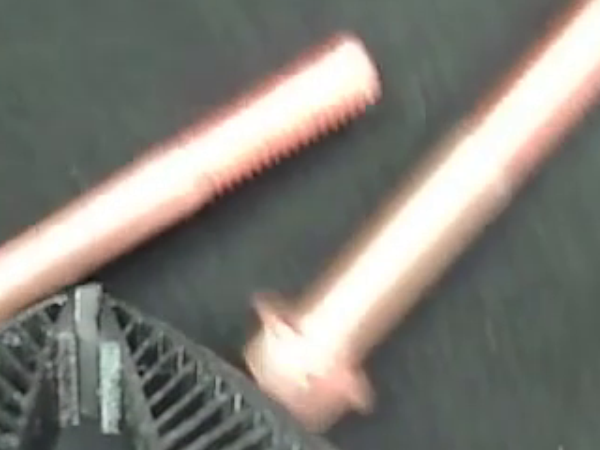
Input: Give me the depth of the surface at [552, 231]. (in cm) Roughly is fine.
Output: 15 centimeters
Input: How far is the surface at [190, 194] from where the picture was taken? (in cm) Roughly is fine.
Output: 13 centimeters
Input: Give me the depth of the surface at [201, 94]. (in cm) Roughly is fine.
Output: 13 centimeters
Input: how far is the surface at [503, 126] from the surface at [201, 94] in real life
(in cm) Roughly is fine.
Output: 5 centimeters
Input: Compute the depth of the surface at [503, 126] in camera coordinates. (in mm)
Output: 134 millimeters
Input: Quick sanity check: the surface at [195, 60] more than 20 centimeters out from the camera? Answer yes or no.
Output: no
